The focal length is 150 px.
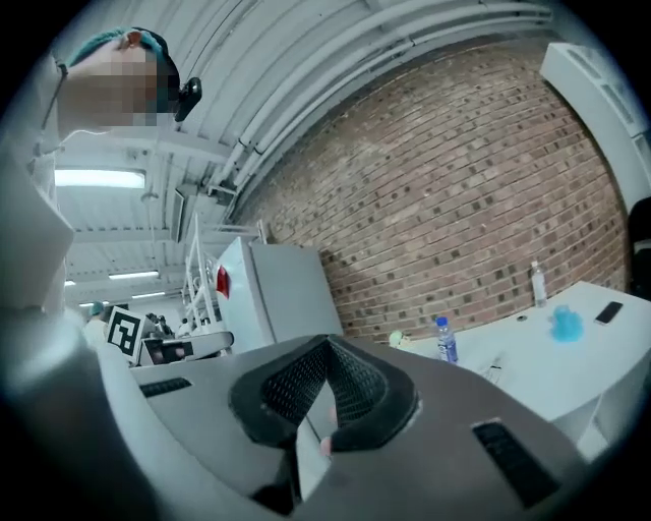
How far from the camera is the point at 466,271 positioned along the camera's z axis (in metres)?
0.607

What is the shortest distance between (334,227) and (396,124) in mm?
783

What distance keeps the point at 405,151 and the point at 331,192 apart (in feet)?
1.781

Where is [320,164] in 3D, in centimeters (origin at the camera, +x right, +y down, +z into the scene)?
(-5.9, -73.5, 106.2)

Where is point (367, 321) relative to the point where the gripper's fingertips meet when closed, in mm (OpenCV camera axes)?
(255, 329, 822)

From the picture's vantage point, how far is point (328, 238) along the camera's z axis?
106.4cm

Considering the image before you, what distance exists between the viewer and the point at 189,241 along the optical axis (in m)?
2.028

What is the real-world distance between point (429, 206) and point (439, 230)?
5.37 inches

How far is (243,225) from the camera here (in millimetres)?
1795

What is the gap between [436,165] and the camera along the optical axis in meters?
0.639

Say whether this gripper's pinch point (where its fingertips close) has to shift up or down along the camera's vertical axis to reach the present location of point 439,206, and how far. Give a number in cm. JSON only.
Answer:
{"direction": "up", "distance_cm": 33.1}

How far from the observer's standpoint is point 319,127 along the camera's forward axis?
1044 millimetres

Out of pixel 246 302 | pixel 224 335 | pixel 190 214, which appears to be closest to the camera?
pixel 224 335

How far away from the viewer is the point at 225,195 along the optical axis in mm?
1672

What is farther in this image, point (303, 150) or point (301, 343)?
point (303, 150)

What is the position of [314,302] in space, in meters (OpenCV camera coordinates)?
(-0.078, 0.237, 0.852)

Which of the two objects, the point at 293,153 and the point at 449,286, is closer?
the point at 449,286

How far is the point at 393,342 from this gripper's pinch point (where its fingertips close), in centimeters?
51.3

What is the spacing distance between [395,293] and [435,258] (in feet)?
0.947

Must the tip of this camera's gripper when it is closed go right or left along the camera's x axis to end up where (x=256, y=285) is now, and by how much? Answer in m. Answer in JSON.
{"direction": "left", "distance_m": 0.293}

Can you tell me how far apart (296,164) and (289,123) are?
1.138 feet

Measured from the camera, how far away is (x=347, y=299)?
1.004 metres

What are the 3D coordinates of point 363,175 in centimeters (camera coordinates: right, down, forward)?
(21.8, -53.3, 88.0)

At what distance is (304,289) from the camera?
2.707ft

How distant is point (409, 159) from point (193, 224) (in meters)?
2.564

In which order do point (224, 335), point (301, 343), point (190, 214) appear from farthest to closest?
point (190, 214), point (224, 335), point (301, 343)

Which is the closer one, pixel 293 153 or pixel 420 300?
pixel 420 300
